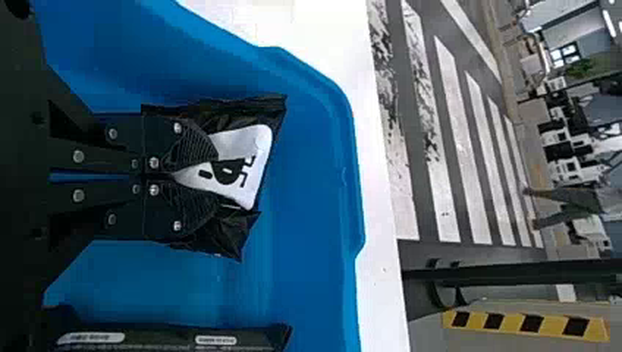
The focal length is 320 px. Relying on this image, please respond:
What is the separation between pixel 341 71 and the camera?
387 mm

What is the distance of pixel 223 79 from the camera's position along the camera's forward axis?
198 mm

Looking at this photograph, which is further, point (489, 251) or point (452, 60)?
point (452, 60)

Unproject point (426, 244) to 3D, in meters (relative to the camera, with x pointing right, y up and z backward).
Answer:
(0.734, -0.461, -2.108)

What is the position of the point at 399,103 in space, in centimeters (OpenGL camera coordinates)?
(62.5, 52.9, -235.7)

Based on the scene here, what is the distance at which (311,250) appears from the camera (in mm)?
222

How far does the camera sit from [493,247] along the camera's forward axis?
3.125 metres

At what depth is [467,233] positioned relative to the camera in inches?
105.90

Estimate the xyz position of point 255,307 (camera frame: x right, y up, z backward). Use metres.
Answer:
(-0.042, -0.093, -0.222)

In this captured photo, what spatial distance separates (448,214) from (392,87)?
1.083 m

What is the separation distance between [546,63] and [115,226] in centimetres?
773.7

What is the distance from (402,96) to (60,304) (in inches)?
98.65

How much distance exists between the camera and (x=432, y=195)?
2370 millimetres

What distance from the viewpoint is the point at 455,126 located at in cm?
318.5

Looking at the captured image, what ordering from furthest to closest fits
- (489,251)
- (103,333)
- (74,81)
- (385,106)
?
(489,251), (385,106), (74,81), (103,333)

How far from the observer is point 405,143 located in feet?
7.419

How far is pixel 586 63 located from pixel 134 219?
7.813 m

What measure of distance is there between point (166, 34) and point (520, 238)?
4736mm

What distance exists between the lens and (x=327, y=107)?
23.5 cm

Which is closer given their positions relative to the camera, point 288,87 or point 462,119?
point 288,87

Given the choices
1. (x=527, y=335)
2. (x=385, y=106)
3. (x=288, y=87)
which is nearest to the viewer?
(x=288, y=87)

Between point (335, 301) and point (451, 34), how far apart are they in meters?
4.466

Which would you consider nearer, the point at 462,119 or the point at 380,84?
the point at 380,84
